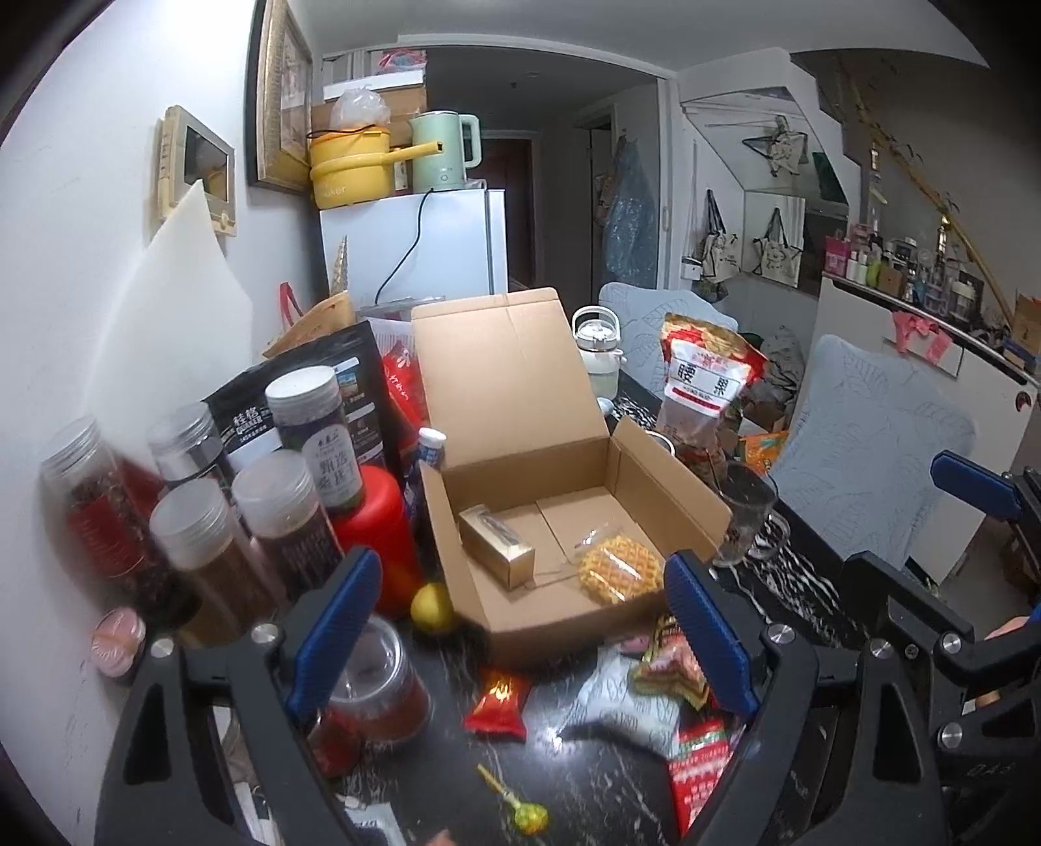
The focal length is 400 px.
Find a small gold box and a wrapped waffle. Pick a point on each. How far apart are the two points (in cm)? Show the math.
Small gold box: at (498, 544), depth ≈ 42.5 cm
Wrapped waffle: at (619, 576), depth ≈ 40.3 cm
Gap across the image ≈ 13.4 cm
Depth gap = 42.5 − 40.3 = 2.2 cm
Straight-line distance = √(gap across the image² + depth gap²) = √(13.4² + 2.2²) = 13.6 cm
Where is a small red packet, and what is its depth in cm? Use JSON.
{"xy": [498, 707], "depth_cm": 28.4}
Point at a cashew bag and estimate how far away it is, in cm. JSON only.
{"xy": [706, 391], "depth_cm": 52.3}
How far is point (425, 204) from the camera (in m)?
0.906
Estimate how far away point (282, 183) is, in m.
0.625
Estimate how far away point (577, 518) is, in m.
0.519
